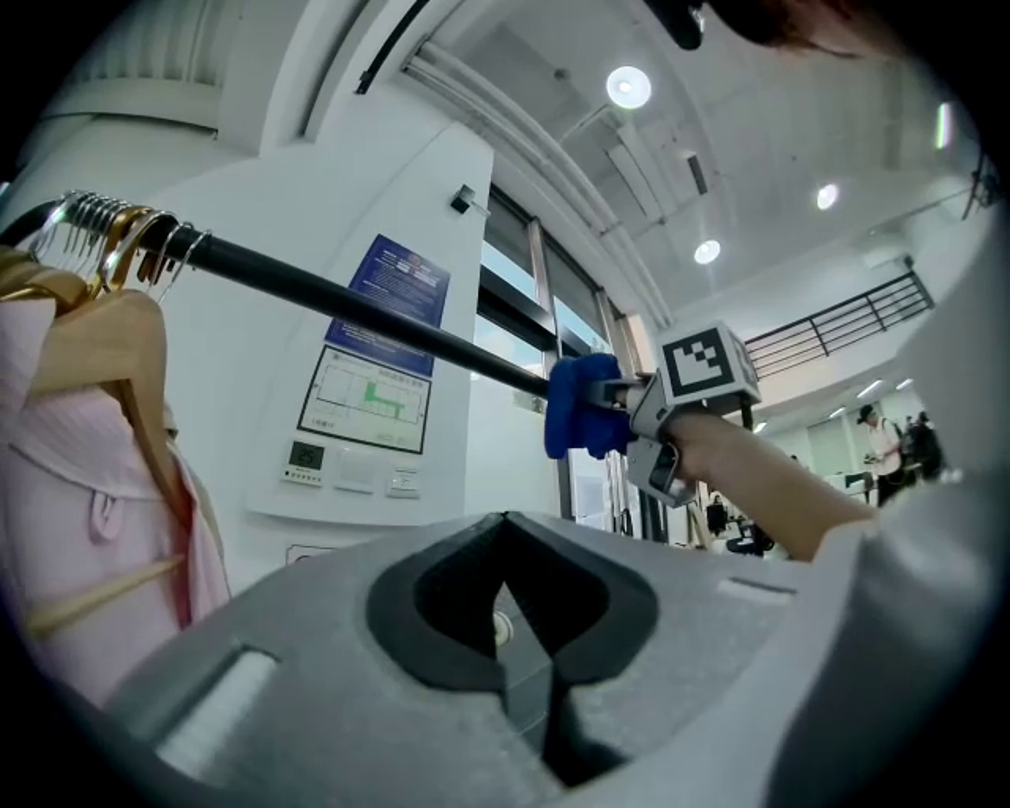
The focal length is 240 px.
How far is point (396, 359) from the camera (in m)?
0.603
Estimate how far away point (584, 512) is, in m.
1.567
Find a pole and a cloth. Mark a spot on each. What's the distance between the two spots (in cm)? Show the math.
Pole: pixel (365, 314), depth: about 15.7 cm
Cloth: pixel (579, 406), depth: about 28.6 cm
Difference across the image: about 20.9 cm
Depth difference = 28.6 - 15.7 = 12.9 cm
Distance = sqrt(difference across the image^2 + depth difference^2) = sqrt(20.9^2 + 12.9^2) = 24.6 cm
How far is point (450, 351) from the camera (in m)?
0.205
